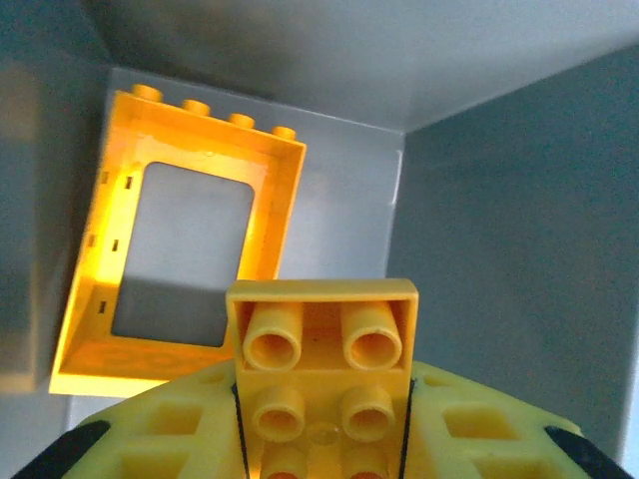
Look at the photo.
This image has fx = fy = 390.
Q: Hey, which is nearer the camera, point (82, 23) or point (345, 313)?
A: point (345, 313)
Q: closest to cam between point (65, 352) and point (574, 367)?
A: point (574, 367)
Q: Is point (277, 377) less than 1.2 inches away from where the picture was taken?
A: No
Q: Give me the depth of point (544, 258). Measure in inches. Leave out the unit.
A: 4.3
